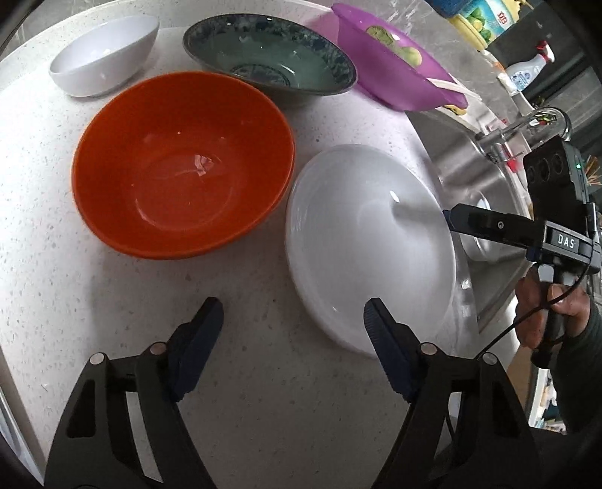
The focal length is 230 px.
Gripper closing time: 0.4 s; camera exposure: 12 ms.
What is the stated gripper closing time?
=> 0.4 s
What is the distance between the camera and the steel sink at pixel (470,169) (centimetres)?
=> Approx. 66.3 cm
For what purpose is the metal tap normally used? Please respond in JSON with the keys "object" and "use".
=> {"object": "metal tap", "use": "dispensing water for washing or rinsing"}
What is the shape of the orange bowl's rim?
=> The rim of the orange bowl is round.
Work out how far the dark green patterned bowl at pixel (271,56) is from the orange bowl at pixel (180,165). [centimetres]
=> Approx. 16.5 cm
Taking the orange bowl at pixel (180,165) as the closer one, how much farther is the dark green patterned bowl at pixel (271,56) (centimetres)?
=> Approx. 5.8 cm
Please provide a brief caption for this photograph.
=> Assorted tableware on a kitchen counter
